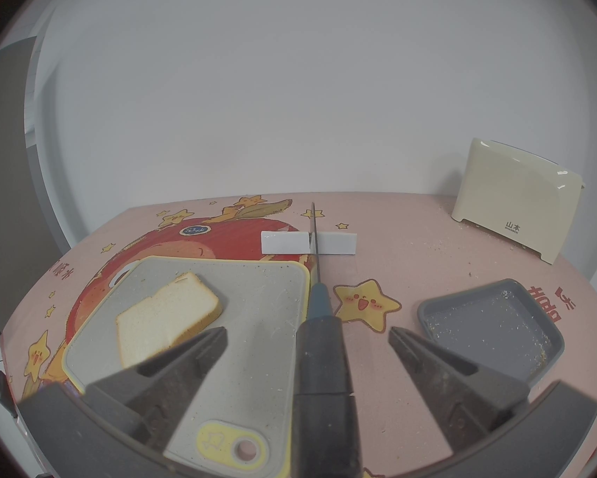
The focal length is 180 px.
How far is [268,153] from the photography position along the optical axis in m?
0.396

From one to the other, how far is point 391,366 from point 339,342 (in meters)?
0.069

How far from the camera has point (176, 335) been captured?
4.82 inches

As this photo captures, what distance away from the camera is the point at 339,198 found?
15.23 inches

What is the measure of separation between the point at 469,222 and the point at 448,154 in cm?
20.2

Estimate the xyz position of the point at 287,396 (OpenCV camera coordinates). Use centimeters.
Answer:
(-0.8, 9.9, 9.2)

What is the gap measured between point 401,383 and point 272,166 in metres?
0.439

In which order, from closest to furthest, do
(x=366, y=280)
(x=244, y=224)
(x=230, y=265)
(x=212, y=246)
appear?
1. (x=366, y=280)
2. (x=230, y=265)
3. (x=212, y=246)
4. (x=244, y=224)

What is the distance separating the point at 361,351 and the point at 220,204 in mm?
407

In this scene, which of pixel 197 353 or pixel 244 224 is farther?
pixel 244 224

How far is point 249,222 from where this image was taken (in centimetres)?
31.4

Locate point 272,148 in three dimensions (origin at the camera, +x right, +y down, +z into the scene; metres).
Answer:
(-0.060, -0.206, 0.390)

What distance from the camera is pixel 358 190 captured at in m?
0.424

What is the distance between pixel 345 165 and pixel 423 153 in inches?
7.81

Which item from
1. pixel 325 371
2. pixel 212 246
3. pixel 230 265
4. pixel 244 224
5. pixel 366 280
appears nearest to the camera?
pixel 325 371

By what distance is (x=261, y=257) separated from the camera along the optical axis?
0.224 metres

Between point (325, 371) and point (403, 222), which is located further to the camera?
point (403, 222)

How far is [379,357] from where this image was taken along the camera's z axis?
0.110 meters

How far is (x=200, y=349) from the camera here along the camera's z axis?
0.072 meters

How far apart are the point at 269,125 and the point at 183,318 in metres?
0.394

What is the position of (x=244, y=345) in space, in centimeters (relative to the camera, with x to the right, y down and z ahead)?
(-4.2, 8.2, 12.5)

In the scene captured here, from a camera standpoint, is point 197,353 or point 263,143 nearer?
point 197,353

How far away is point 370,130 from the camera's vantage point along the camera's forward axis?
0.349 meters
